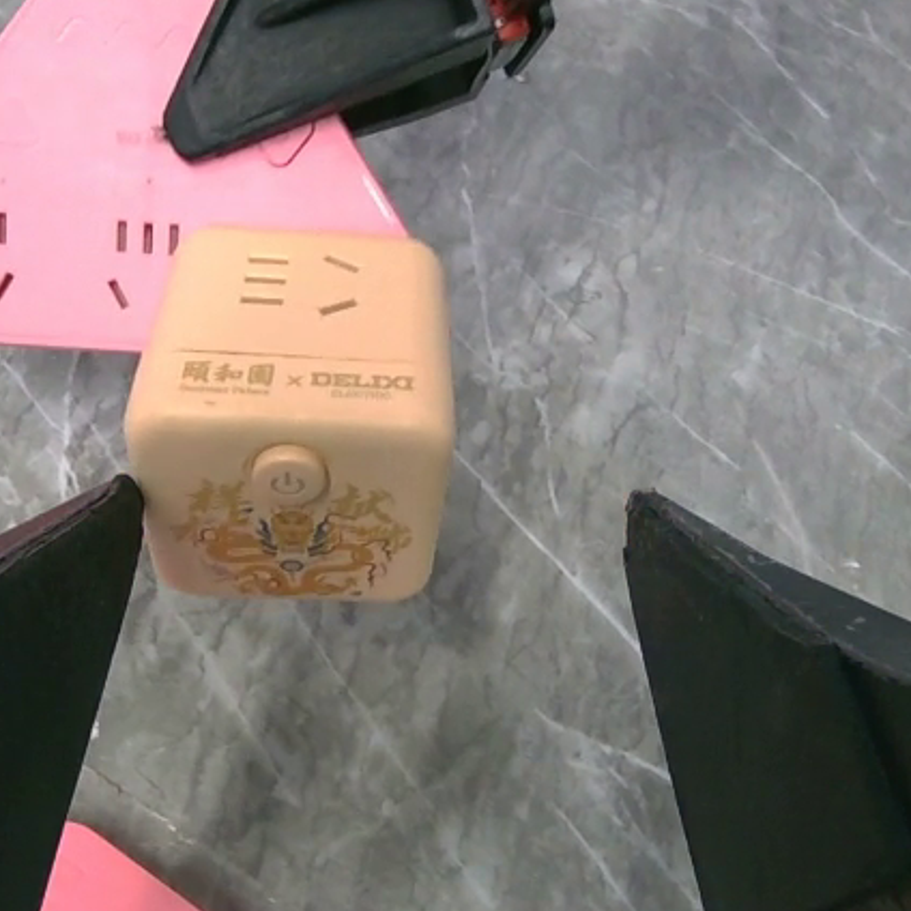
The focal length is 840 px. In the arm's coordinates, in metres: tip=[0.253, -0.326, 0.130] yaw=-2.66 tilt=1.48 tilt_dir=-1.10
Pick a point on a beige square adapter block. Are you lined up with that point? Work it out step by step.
Beige square adapter block: pixel (291, 417)
Where the gripper would land if lowered vertically: (380, 507)
Gap right in the picture: about -0.016 m
Gap up in the picture: about 0.005 m
Picture right, in the arm's axes = (cos(yaw), sin(yaw)) = (cos(-2.66), sin(-2.66)) = (-0.886, -0.463)
Picture up, in the arm's axes = (-sin(yaw), cos(yaw)) = (0.463, -0.886)
Move = gap right * picture right + gap up * picture up = -0.016 * (-0.886, -0.463) + 0.005 * (0.463, -0.886) = (0.016, 0.003) m
Goal = tip + move = (0.253, -0.326) + (0.016, 0.003) = (0.269, -0.323) m
Length of the move = sqrt(0.016^2 + 0.003^2) = 0.016 m
Lined up (within 0.02 m)? 0.016 < 0.02, so yes
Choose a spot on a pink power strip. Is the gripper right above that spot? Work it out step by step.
Pink power strip: pixel (26, 228)
Where the gripper would land if lowered vertically: (380, 507)
Gap right in the picture: about -0.088 m
Gap up in the picture: about 0.079 m
Picture right, in the arm's axes = (cos(yaw), sin(yaw)) = (cos(-2.66), sin(-2.66)) = (-0.886, -0.463)
Picture up, in the arm's axes = (-sin(yaw), cos(yaw)) = (0.463, -0.886)
Move = gap right * picture right + gap up * picture up = -0.088 * (-0.886, -0.463) + 0.079 * (0.463, -0.886) = (0.115, -0.029) m
Goal = tip + move = (0.253, -0.326) + (0.115, -0.029) = (0.368, -0.355) m
Length of the move = sqrt(0.115^2 + (-0.029)^2) = 0.119 m
Lined up (within 0.02 m)? 0.119 >= 0.02, so no
